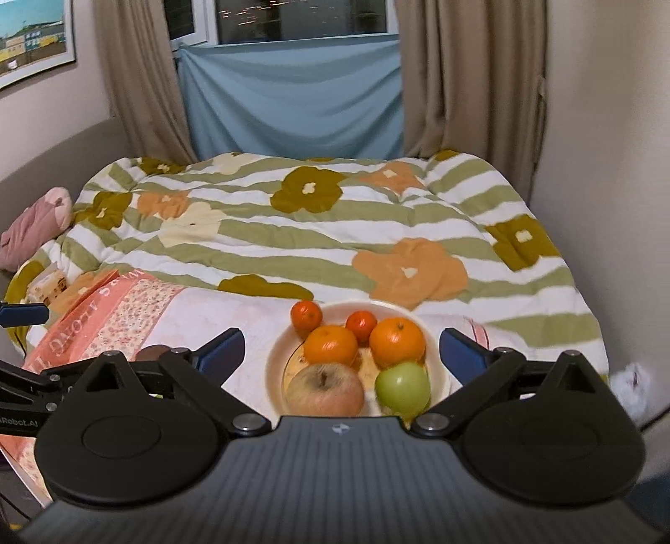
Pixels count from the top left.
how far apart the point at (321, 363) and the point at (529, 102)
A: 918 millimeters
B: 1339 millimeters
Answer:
B
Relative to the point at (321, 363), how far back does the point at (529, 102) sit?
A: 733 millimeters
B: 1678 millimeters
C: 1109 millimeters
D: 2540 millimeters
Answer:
A
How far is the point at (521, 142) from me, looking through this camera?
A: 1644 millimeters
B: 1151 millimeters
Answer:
B
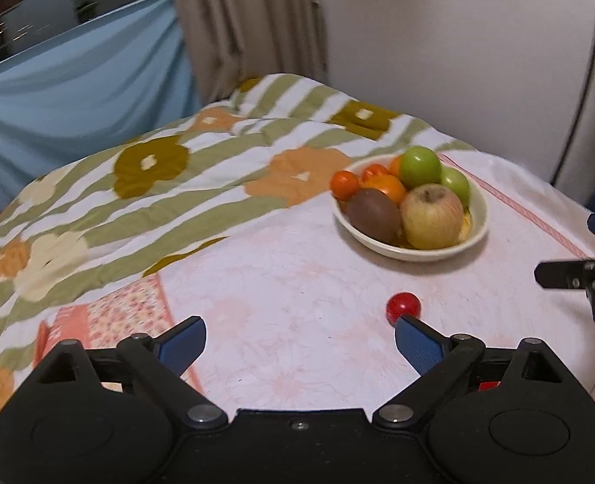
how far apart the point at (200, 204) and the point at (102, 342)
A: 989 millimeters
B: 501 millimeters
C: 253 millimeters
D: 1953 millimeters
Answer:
B
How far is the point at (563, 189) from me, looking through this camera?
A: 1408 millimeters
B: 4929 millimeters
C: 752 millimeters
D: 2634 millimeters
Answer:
C
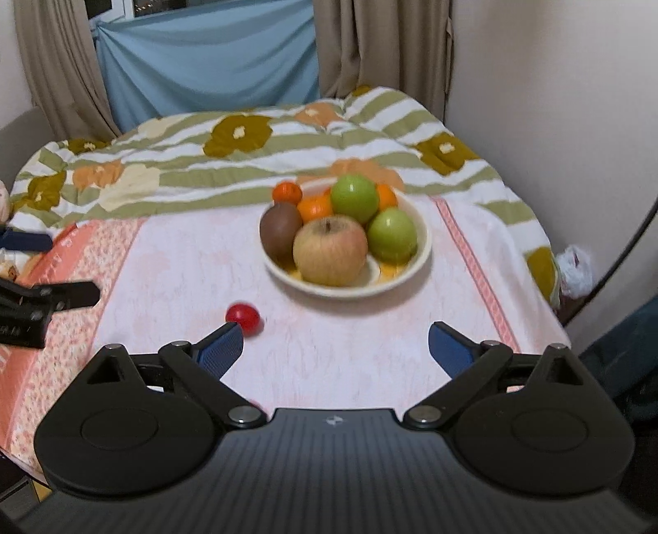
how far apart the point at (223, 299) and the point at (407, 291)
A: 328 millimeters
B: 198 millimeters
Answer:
B
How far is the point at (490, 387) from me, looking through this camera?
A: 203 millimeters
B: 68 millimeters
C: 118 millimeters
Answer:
B
